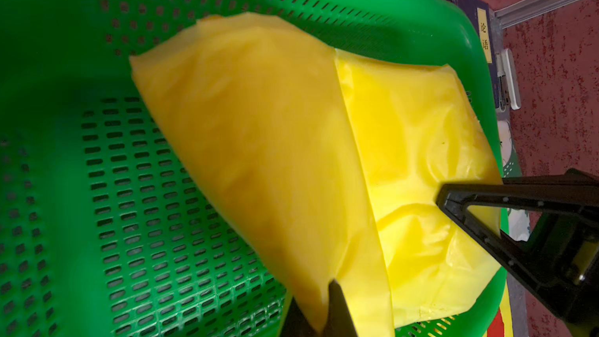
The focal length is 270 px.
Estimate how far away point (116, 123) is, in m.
0.162
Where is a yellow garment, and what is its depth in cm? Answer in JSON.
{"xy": [424, 146], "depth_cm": 16.0}
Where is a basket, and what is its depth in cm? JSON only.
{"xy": [103, 281], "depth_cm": 15.1}
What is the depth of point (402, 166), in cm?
15.3
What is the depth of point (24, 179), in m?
0.125
